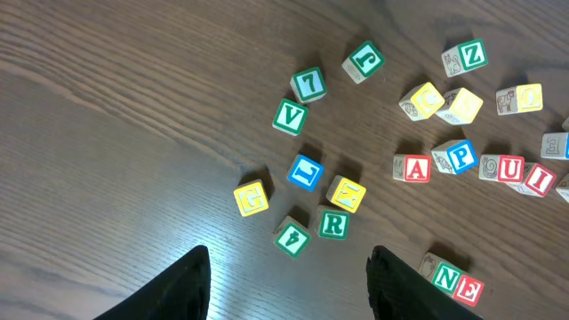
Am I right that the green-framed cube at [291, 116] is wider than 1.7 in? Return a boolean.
False
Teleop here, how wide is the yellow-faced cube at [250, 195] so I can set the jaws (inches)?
1.2
